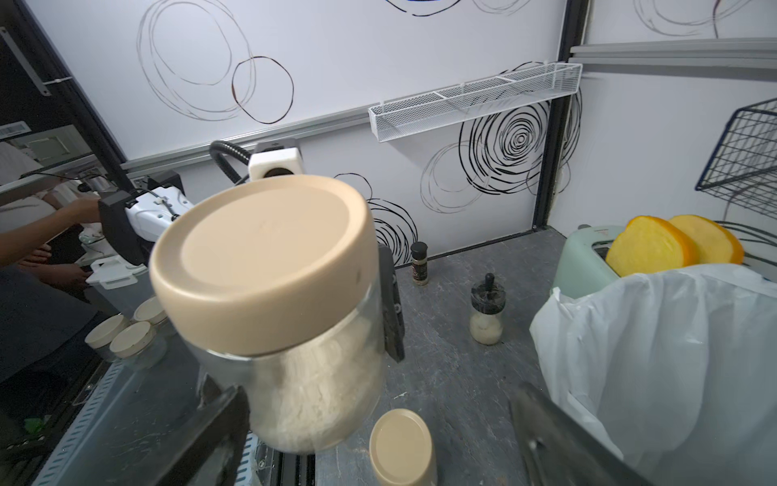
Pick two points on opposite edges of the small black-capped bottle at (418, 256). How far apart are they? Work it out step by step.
True size ≈ 11.2 cm
Edge pixels: (418, 241), (419, 285)
Apparent size = √((419 - 418)² + (285 - 241)²) = 44 px
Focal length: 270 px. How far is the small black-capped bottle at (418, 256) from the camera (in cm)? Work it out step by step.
Distance from the camera = focal length · true size / apparent size = 270 · 11.2 / 44 = 68.7 cm
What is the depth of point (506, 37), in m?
0.60
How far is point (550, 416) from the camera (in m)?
0.08
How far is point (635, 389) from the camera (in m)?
0.28
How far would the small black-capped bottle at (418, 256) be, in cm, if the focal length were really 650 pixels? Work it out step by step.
Distance from the camera = focal length · true size / apparent size = 650 · 11.2 / 44 = 165.5 cm
